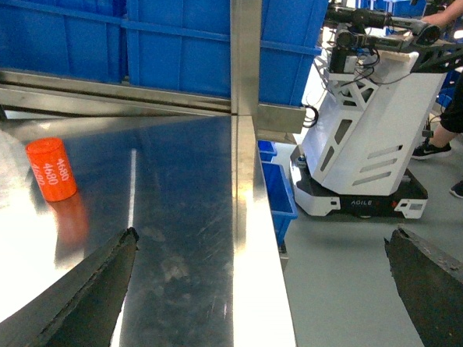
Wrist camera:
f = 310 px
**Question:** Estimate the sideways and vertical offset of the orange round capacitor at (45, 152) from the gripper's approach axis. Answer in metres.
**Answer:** left: 0.262, down: 0.122

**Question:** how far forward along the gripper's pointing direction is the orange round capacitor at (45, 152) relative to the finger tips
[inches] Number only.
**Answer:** 11.4

